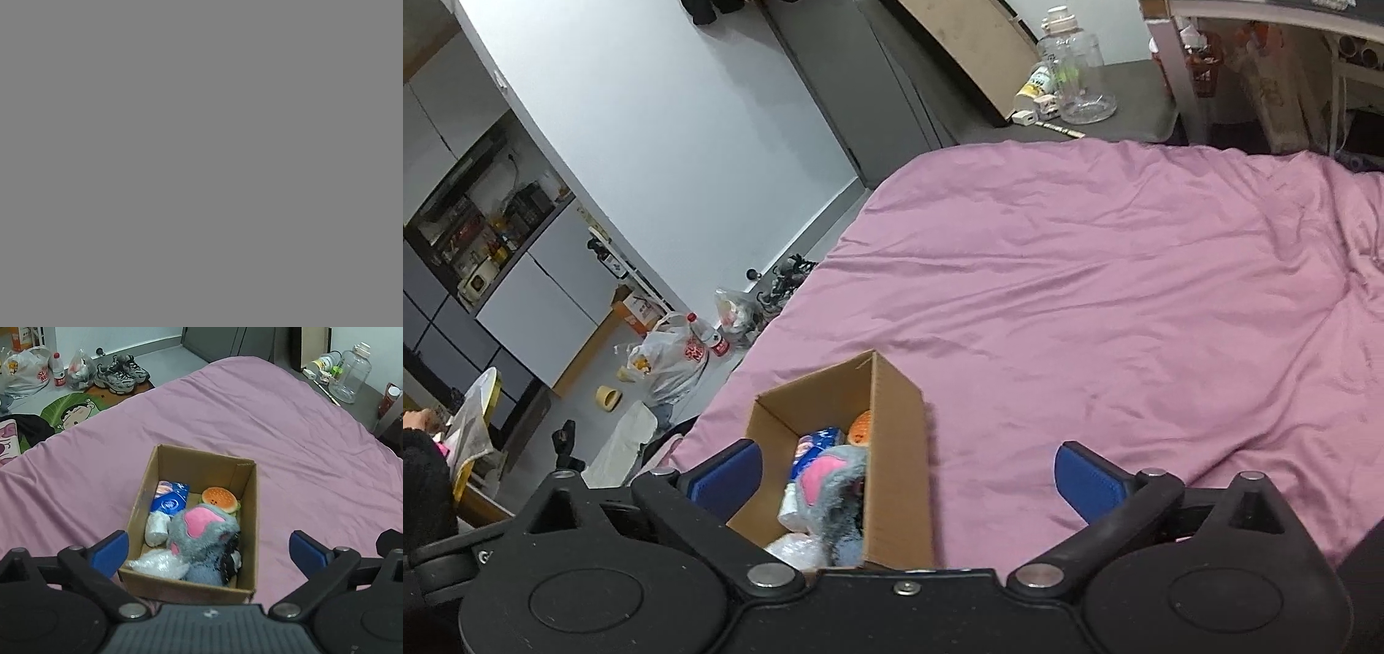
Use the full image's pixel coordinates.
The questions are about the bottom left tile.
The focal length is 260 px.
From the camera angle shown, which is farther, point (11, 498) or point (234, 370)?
point (234, 370)

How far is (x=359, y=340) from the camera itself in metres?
0.895

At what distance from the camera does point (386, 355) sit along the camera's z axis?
837 mm

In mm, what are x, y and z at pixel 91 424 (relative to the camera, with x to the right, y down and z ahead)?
(-230, -135, 504)

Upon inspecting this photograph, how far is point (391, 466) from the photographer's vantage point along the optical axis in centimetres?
57.0

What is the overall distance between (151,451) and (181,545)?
22.5 cm

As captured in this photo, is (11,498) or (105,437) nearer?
(11,498)

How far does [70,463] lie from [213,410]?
13.14 inches

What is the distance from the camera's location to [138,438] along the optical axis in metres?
0.502

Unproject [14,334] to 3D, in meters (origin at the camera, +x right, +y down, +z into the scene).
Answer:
(-1.276, -1.012, 1.201)

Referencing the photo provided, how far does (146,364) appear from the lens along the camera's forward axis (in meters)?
1.484

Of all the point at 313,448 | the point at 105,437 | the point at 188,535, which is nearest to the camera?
the point at 188,535

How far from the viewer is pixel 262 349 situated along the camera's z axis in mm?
1300

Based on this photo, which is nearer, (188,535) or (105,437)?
(188,535)

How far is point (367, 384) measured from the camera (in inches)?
38.62

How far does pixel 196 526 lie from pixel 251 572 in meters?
0.091

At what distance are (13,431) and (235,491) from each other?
100.3cm

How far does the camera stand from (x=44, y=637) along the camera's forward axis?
47 millimetres

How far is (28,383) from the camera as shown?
43.44 inches

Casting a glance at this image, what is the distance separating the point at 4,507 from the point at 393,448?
1373 millimetres

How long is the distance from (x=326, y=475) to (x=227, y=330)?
1286 mm

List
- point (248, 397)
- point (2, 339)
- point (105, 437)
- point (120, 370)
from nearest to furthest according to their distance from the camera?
point (105, 437) → point (248, 397) → point (120, 370) → point (2, 339)

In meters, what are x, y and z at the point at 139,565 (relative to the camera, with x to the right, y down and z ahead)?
(-0.069, 0.083, 0.278)
